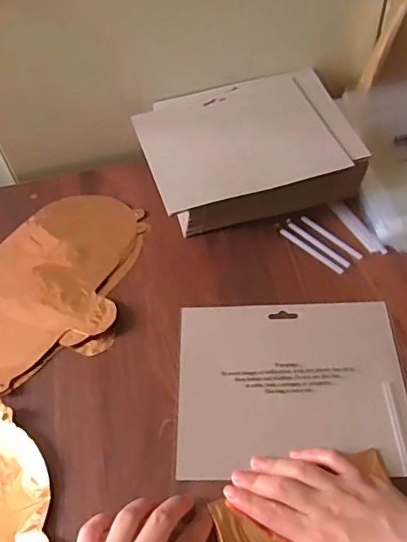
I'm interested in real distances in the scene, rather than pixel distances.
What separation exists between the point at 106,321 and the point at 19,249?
14.8 centimetres

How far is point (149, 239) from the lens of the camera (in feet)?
1.83

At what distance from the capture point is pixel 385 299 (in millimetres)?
493

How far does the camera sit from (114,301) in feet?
1.66

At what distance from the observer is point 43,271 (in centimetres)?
53.9

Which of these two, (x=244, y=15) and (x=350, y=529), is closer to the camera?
(x=350, y=529)

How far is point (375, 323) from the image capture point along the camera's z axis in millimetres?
478

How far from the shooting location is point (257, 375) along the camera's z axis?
45.2cm

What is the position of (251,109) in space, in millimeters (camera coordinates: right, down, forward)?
(54, -177, 590)

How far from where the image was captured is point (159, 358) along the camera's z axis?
0.47m

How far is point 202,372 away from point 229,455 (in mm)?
79

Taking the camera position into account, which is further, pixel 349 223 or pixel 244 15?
pixel 244 15

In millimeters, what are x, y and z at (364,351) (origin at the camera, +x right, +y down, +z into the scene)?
(145, 74, 460)

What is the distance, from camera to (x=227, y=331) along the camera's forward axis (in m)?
0.48

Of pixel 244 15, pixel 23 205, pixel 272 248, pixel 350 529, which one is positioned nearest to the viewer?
pixel 350 529

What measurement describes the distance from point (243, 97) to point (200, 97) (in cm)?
5.1

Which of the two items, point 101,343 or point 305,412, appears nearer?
point 305,412

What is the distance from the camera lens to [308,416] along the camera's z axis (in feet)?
1.40

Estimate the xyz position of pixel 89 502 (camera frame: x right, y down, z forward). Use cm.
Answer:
(-8.9, 18.2, 39.4)

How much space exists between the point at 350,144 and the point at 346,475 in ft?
1.09

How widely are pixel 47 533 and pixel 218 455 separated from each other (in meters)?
0.14

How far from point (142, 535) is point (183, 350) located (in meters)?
0.18

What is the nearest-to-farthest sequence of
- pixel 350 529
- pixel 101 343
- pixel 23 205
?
1. pixel 350 529
2. pixel 101 343
3. pixel 23 205
